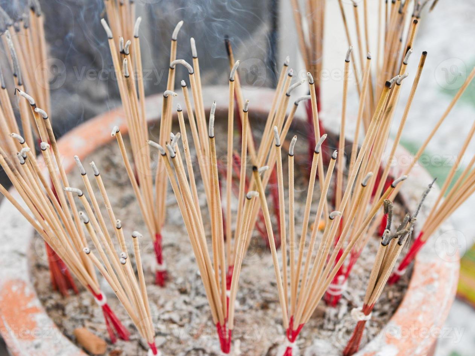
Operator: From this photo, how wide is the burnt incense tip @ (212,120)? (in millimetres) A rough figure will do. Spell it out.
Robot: four millimetres
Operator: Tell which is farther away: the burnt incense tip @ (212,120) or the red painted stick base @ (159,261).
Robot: the red painted stick base
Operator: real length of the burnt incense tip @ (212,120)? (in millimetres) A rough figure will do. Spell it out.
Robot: twenty-six millimetres
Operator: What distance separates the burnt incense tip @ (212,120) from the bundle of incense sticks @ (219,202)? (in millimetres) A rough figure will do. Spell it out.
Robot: seventy-four millimetres
